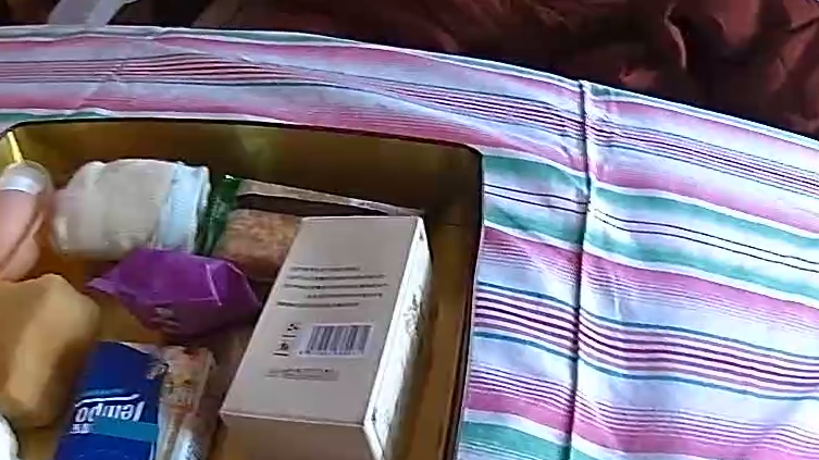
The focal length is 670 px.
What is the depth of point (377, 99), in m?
0.420
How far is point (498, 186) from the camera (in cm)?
36.3
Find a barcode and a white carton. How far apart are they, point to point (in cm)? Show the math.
Barcode: pixel (331, 339), depth ≈ 21.9 cm
White carton: pixel (313, 408), depth ≈ 20.0 cm
Difference across the image ≈ 2.0 cm
Depth difference = 21.9 − 20.0 = 1.9 cm
Distance = √(difference across the image² + depth difference²) = √(2.0² + 1.9²) = 2.8 cm
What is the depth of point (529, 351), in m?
0.286
